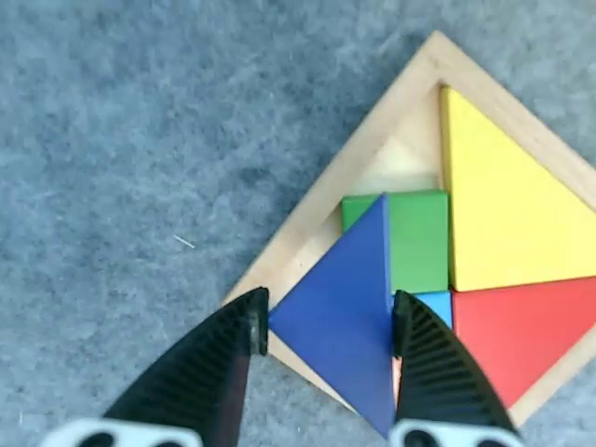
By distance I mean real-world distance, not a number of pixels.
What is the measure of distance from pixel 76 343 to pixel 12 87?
0.313ft

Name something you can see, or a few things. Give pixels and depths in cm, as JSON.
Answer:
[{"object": "green square", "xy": [418, 243], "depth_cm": 14.3}, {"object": "red triangle", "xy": [513, 327], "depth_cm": 15.0}, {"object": "square wooden tray", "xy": [358, 161], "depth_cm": 13.8}, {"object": "yellow triangle", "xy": [502, 195], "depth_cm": 13.9}, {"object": "blue triangle", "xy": [349, 269], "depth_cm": 11.1}]

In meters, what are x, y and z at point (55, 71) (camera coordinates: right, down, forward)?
(-0.084, -0.051, 0.140)

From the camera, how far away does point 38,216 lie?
5.97 inches

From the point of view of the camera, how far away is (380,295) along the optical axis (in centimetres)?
11.0

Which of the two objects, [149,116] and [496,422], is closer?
[496,422]

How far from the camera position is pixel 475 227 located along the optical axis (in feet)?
0.465

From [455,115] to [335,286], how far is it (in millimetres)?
68

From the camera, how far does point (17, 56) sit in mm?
139

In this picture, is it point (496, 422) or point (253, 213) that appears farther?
point (253, 213)

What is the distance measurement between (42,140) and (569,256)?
7.29 inches

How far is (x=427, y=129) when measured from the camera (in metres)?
0.140

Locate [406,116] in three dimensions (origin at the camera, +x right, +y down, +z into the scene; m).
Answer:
(0.031, -0.034, 0.135)

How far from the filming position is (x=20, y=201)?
15.0cm

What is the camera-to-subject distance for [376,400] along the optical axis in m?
0.114

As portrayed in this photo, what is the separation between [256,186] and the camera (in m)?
0.149

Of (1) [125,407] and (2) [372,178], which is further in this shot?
(2) [372,178]

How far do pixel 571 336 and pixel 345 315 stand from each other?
3.73 inches
